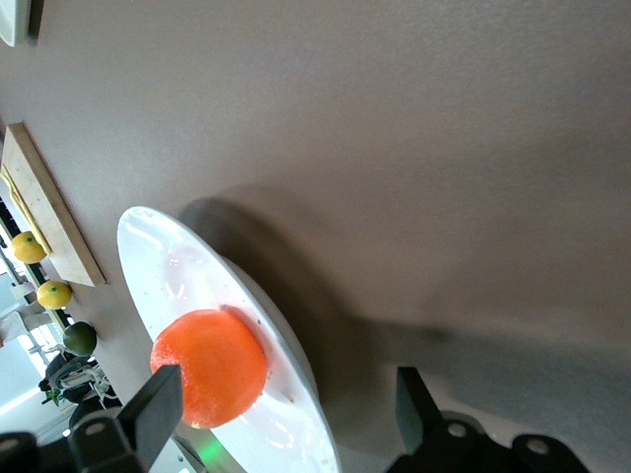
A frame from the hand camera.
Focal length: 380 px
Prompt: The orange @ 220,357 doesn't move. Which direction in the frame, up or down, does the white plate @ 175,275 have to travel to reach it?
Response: down

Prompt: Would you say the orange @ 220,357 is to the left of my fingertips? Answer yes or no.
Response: yes

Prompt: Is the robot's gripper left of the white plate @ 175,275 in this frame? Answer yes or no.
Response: no

